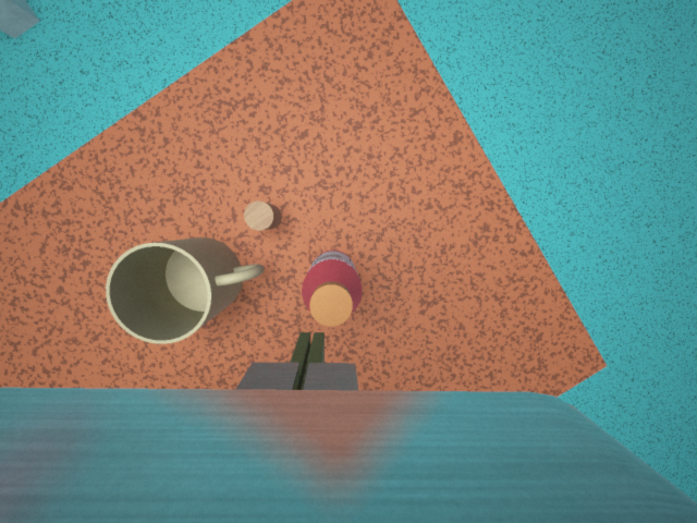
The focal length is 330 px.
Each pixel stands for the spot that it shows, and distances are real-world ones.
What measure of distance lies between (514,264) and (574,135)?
3.830 ft

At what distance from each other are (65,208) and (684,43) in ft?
6.284

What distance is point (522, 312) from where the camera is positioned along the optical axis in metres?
0.405

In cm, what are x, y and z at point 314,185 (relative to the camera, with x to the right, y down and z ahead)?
(-3.9, -8.6, 37.8)

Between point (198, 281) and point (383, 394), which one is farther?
point (198, 281)

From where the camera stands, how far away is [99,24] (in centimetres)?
114.0

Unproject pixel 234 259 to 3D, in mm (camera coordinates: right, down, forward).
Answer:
(-127, -2, 372)

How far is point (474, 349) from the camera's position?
40.9cm

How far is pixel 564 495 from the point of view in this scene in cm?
3.4

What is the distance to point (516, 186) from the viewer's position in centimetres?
126.0

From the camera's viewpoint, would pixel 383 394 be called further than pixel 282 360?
No

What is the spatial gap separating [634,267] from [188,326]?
5.329ft

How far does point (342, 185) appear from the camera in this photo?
379 millimetres

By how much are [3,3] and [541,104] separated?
179.8cm

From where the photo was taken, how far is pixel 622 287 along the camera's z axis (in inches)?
52.12

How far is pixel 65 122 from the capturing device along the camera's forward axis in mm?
1174

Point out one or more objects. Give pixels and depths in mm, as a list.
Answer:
- mug [174, 287]: 382 mm
- bottle [331, 294]: 232 mm
- cylinder [263, 216]: 330 mm
